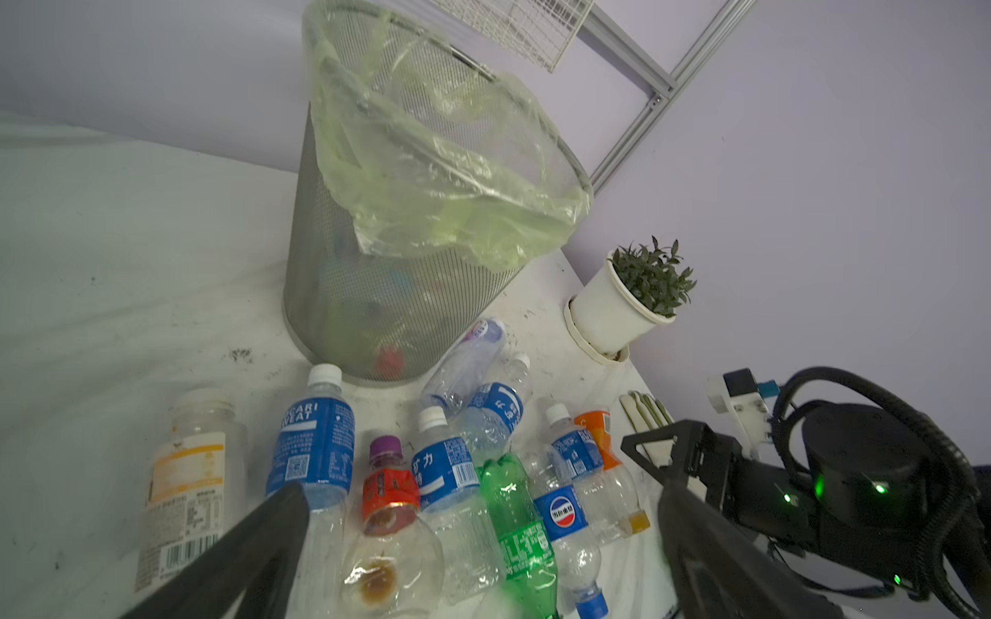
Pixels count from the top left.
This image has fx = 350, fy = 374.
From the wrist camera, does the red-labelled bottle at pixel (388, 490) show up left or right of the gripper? left
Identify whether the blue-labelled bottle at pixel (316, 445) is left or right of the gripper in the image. left
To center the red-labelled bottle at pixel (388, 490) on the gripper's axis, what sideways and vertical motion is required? 8.2 cm left, 18.3 cm down
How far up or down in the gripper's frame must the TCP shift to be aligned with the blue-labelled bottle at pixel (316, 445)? 13.5 cm down
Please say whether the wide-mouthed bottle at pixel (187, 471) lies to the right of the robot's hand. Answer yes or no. no
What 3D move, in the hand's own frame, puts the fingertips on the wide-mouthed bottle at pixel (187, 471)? 20.4 cm left, 11.7 cm down, 10.7 cm forward
